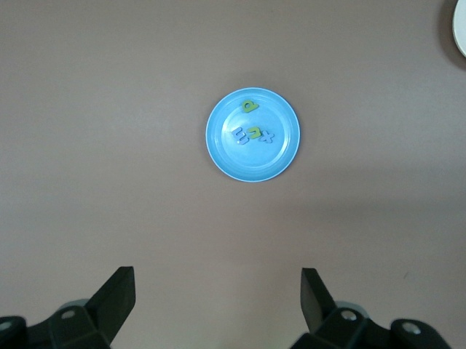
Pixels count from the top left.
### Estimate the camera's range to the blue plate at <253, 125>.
61.3 cm

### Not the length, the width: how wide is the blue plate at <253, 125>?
19.8 cm

